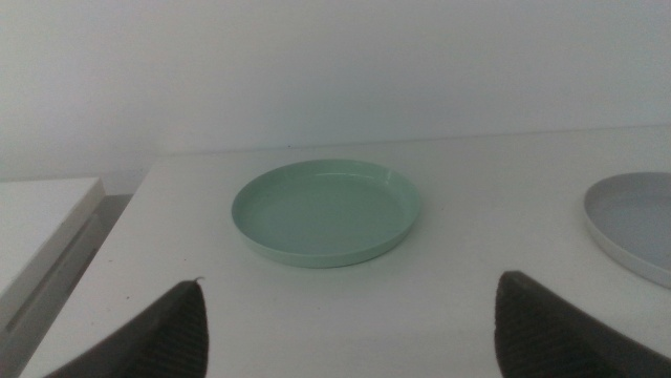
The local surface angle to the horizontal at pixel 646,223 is 1 degree.
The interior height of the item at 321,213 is 1.6 centimeters.
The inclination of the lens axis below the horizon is 29 degrees.
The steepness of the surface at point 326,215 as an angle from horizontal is 0 degrees.
